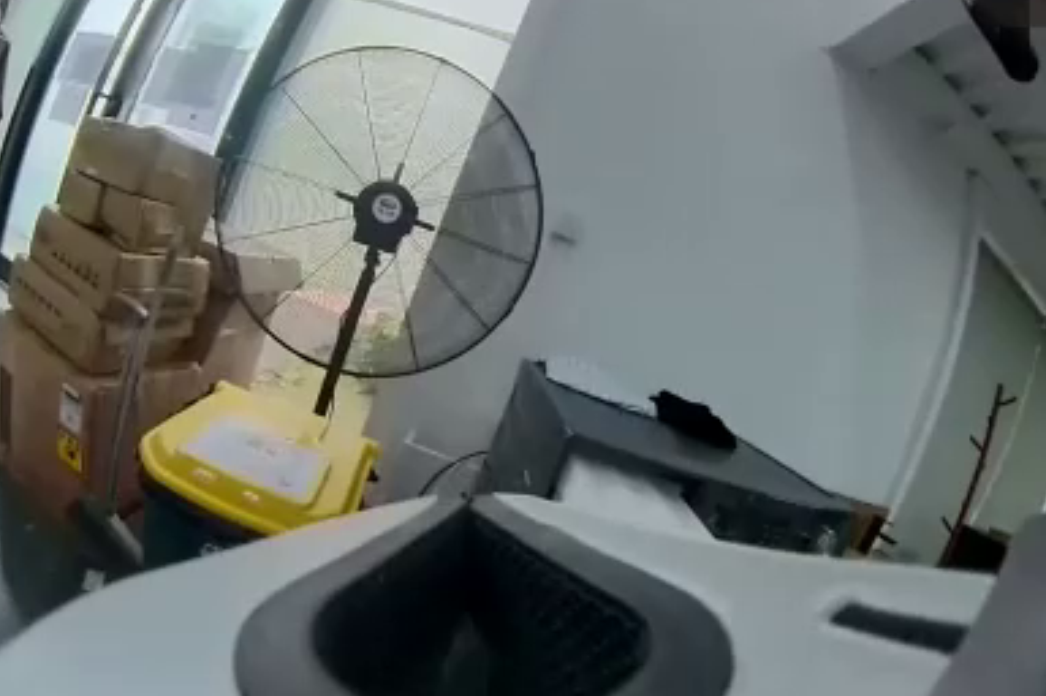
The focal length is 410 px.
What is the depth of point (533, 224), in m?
1.00
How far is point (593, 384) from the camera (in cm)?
84.7
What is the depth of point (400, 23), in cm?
153.7
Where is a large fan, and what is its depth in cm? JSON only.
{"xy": [381, 169], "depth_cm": 92.3}
